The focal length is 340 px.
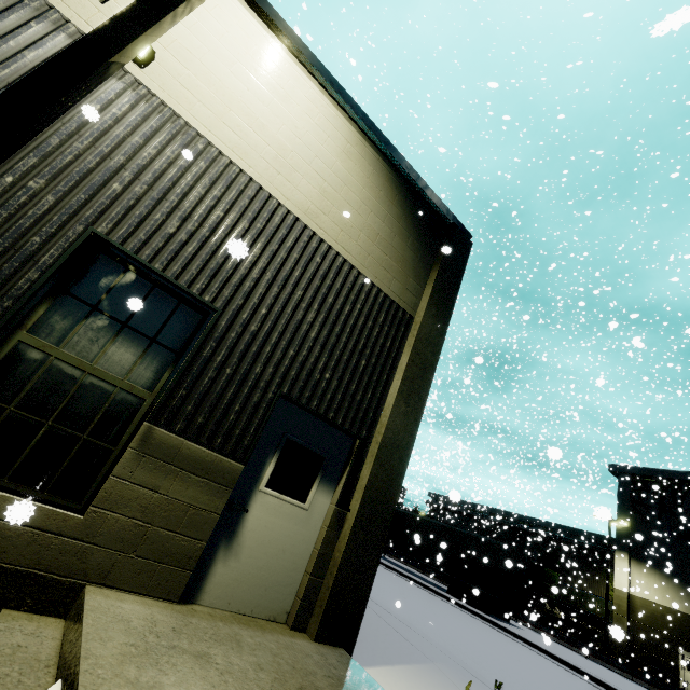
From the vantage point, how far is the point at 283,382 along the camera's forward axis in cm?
474

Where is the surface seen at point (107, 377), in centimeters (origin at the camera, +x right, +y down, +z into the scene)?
(-257, 36, 373)

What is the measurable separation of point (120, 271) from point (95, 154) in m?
1.30

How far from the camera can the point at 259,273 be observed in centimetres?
479

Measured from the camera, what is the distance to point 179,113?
4.48 meters

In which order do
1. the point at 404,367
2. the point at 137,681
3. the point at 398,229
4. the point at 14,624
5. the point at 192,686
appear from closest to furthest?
the point at 137,681 → the point at 192,686 → the point at 14,624 → the point at 404,367 → the point at 398,229

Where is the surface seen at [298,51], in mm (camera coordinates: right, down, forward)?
(-772, -4837, 5680)

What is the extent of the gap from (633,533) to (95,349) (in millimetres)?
43148

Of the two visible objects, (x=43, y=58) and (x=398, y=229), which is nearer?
(x=43, y=58)

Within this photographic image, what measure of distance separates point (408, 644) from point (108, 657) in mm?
6274

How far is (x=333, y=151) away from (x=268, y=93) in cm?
128

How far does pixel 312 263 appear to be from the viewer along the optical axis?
5316 millimetres

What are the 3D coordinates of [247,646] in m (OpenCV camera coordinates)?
(-0.97, 3.00, 3.44)

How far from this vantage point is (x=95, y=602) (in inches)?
120

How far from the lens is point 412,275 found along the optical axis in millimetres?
6605

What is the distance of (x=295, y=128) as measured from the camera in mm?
5531

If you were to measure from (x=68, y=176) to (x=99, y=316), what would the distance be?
152 cm

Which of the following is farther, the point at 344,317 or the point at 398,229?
the point at 398,229

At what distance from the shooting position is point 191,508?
3.88m

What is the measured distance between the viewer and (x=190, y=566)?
149 inches

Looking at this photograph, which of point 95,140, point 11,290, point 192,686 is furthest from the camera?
point 95,140

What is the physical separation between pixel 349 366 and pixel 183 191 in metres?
3.28

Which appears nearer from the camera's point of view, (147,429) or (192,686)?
(192,686)
